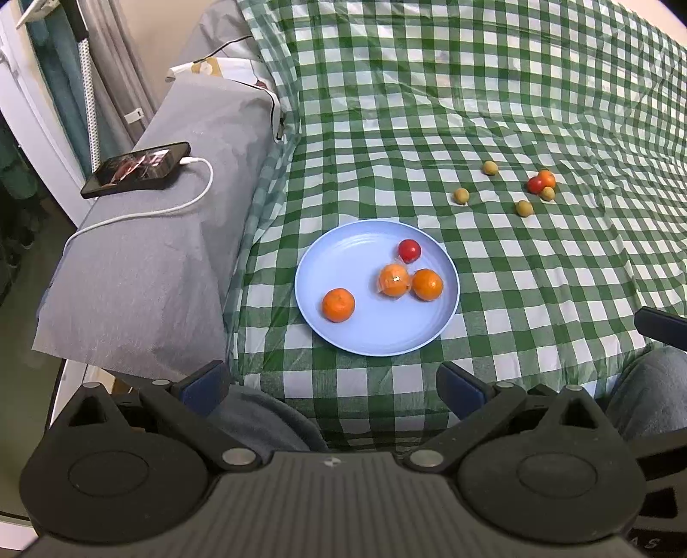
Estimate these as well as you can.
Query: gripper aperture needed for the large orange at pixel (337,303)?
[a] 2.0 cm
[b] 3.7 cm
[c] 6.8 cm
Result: b
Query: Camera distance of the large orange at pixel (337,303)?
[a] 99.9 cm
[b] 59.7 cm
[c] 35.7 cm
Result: c
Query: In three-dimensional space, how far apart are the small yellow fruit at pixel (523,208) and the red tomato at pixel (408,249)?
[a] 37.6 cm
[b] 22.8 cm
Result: b
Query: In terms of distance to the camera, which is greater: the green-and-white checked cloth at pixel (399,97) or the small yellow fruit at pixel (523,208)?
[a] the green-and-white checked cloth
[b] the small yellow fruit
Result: a
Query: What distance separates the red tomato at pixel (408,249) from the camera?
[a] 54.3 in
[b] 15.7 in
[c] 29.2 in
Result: b
